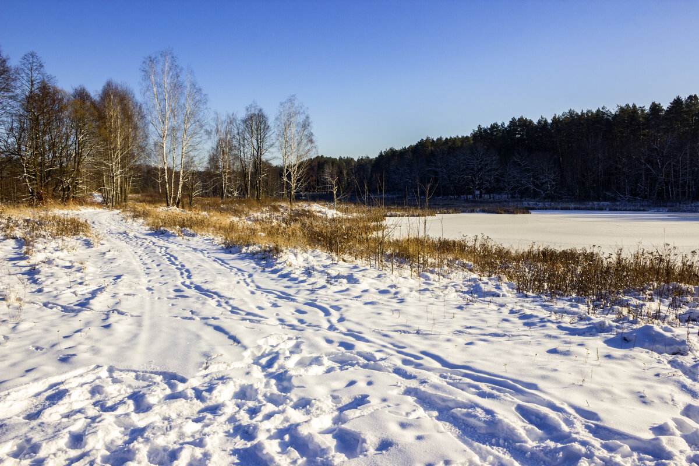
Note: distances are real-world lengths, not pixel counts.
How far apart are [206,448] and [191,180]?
3118 cm

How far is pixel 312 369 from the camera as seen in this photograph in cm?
299

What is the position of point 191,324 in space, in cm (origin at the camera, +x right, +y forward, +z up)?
(-198, 406, -115)

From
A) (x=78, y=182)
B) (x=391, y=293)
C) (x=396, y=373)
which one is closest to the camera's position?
(x=396, y=373)

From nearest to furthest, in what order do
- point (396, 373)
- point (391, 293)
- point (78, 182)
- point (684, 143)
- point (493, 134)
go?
point (396, 373) < point (391, 293) < point (78, 182) < point (684, 143) < point (493, 134)

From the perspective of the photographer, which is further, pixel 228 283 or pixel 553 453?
pixel 228 283

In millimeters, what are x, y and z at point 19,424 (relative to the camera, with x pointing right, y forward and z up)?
(-2173, 2129, -1260)

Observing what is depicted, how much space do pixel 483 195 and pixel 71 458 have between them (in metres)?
64.1

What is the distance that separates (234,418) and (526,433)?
1.97 m

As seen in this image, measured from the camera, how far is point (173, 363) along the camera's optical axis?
3.06 m

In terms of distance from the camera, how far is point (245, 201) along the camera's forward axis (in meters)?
27.0

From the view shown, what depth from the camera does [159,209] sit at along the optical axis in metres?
20.8

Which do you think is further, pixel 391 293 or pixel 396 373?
pixel 391 293

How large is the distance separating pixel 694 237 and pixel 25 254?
2138 centimetres

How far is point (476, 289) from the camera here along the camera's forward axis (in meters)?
6.16

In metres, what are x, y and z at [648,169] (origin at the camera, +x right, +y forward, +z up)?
(35.99, 38.91, 7.68)

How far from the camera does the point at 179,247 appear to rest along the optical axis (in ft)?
33.3

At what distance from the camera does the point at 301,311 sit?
4715mm

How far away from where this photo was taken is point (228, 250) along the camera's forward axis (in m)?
9.70

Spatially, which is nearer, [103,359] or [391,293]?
[103,359]

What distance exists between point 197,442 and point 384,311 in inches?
123

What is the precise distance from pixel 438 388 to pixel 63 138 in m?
29.9

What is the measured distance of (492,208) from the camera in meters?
35.2
